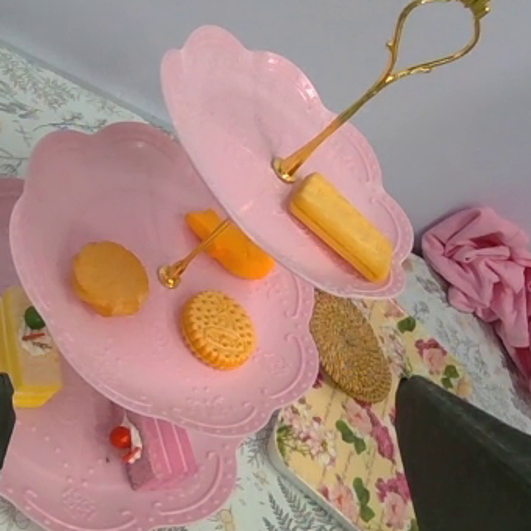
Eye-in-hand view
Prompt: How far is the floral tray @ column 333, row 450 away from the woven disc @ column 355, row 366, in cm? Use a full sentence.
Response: Going straight from the floral tray @ column 333, row 450 to the woven disc @ column 355, row 366 covers 9.5cm.

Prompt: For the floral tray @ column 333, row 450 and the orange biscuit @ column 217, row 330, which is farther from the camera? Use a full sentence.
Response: Given the floral tray @ column 333, row 450 and the orange biscuit @ column 217, row 330, the farther one from the lens is the floral tray.

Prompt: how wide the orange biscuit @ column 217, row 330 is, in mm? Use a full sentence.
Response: The real width of the orange biscuit @ column 217, row 330 is roughly 47mm.

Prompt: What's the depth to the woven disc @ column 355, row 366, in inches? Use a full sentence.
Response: The distance between the lens and the woven disc @ column 355, row 366 is 24.5in.

